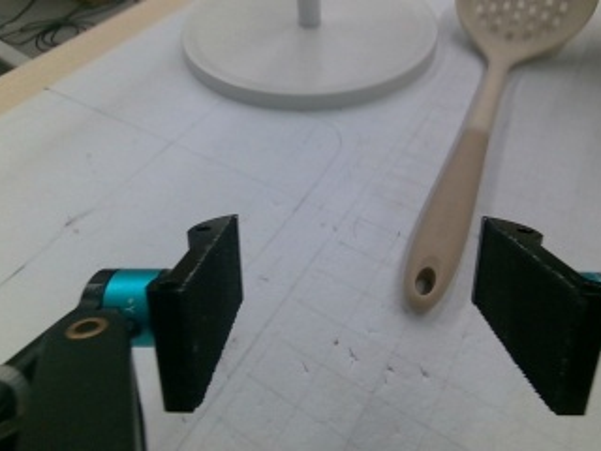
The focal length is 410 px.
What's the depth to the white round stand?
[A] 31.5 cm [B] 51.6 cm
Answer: A
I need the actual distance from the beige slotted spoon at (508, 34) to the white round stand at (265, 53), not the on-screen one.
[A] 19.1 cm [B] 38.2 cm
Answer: A
